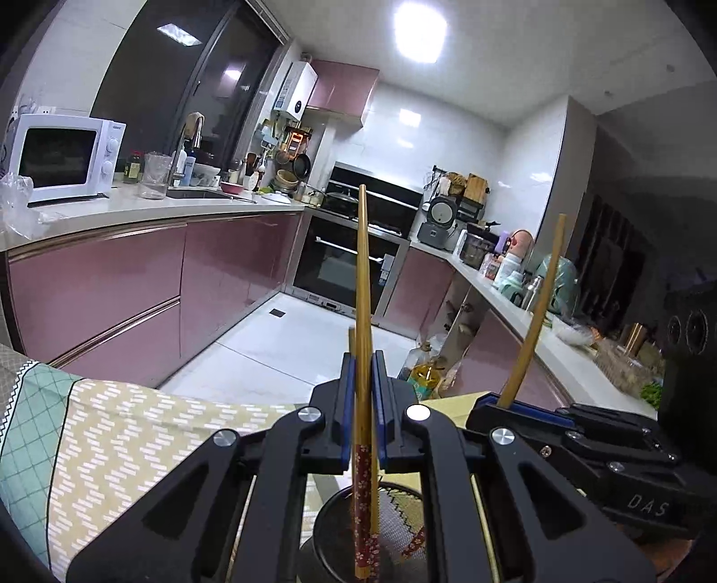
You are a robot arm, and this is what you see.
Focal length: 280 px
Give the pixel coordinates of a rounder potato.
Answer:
not in frame
